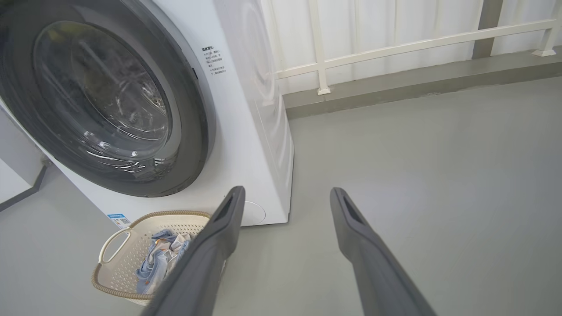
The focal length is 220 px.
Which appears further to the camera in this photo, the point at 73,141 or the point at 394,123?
the point at 394,123

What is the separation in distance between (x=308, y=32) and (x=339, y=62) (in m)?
0.212

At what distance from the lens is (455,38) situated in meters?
0.930

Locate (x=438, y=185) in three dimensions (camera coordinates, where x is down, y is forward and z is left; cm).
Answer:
(7.6, 58.6, -43.4)

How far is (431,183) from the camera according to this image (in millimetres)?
597

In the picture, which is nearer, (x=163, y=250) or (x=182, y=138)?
(x=182, y=138)

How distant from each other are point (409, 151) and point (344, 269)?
47.9cm

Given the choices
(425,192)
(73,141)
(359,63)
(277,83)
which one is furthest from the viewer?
(359,63)

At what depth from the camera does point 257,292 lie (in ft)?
1.582

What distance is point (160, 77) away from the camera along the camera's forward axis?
36.6 cm

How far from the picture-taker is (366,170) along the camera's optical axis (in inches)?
27.88

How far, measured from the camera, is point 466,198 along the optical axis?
532mm

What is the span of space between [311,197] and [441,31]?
3.225ft

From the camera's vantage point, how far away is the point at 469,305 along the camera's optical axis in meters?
0.361

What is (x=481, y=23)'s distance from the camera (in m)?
0.866

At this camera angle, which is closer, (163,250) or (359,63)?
(163,250)

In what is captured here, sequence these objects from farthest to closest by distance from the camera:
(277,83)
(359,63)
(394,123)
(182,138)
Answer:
(359,63), (394,123), (277,83), (182,138)

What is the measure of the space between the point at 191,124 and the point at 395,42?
42.09 inches

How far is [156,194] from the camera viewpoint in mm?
522

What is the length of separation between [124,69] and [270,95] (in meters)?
0.321

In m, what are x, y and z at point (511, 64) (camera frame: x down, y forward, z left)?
(-0.412, 0.896, -1.018)

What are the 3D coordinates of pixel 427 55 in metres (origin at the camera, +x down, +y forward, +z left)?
(-0.534, 1.097, -0.765)

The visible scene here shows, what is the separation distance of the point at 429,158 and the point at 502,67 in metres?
0.680
